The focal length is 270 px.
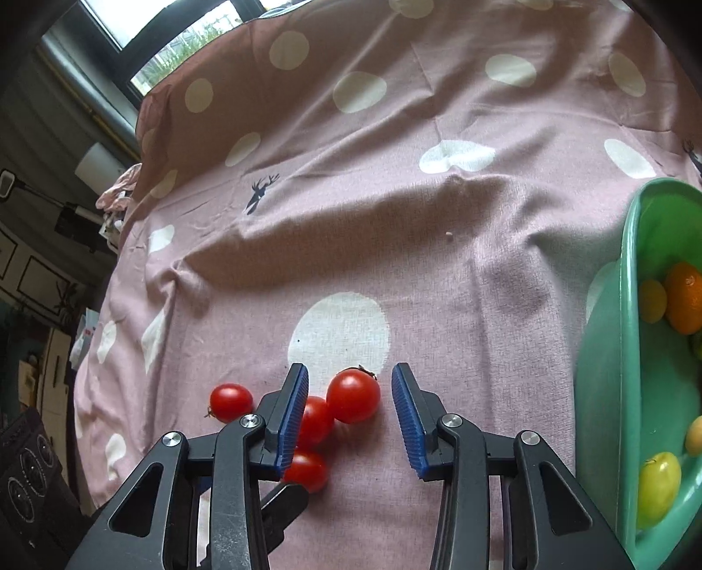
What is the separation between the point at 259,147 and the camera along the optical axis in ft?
1.059

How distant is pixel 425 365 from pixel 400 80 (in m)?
0.317

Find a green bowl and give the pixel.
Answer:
[614,372]

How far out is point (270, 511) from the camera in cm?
8.1

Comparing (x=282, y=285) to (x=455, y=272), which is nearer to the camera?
(x=455, y=272)

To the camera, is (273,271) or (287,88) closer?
(273,271)

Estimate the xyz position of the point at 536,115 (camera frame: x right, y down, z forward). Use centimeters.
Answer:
(19.6, -19.5, 18.3)

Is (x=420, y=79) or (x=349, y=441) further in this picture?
(x=420, y=79)

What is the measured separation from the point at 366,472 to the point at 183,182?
1.662 feet

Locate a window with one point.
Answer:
(166, 39)

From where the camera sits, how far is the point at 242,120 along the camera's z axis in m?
0.346

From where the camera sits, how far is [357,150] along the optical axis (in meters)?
0.226

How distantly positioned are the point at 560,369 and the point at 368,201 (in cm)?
14.4

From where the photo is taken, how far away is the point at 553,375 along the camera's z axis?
8.7cm

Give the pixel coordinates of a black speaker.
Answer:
(30,482)

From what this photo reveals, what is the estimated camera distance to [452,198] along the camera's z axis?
148mm

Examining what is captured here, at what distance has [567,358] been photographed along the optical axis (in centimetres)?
8.7

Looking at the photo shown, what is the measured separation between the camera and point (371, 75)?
0.251m

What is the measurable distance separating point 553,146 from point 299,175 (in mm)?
240

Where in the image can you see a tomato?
[354, 395]

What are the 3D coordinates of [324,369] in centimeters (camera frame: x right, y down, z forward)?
(-1.6, 4.2, 16.3)
